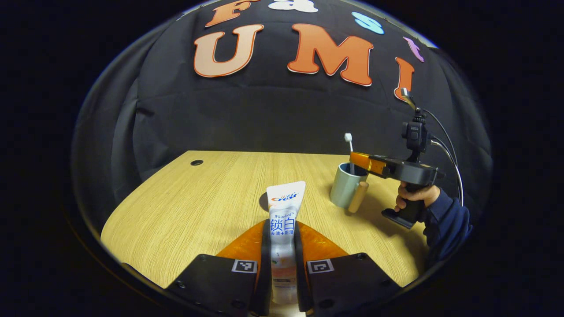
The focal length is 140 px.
Q1. what is distance of the spot at pixel <201, 75> to the camera
A1. Roughly 41.4 cm.

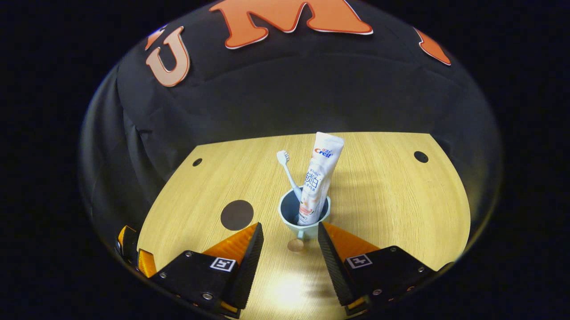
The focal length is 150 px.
Q2. what is distance of the cup at pixel <310, 233> to the camera
A2. Roughly 19.8 cm.

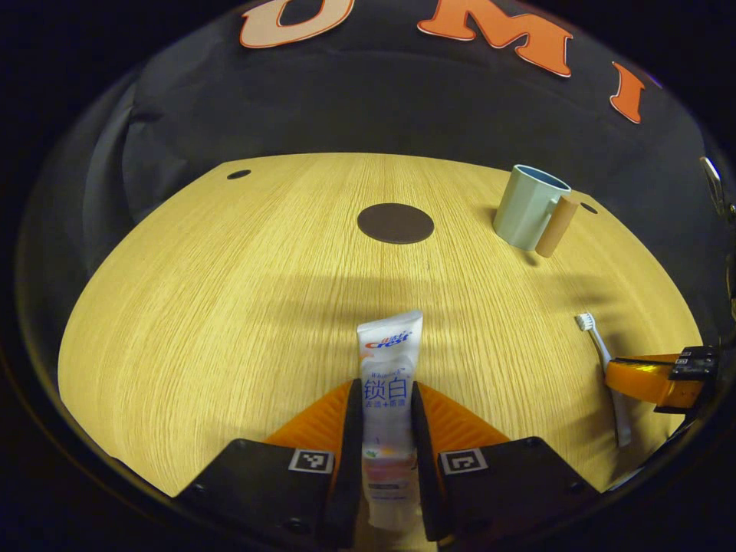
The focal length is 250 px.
Q3. what is distance of the toothpaste at pixel <389, 368> to the camera
A3. Roughly 11.8 cm.

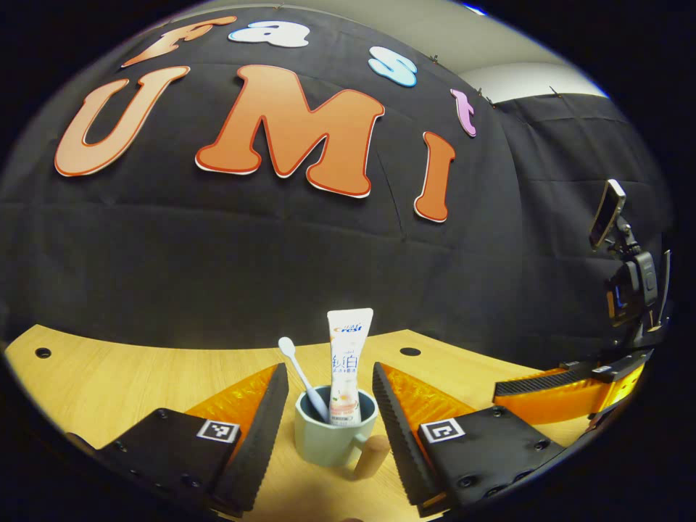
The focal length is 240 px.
Q4. what is distance of the pale blue-green cup at pixel <330, 437> to the camera
A4. Roughly 15.5 cm.

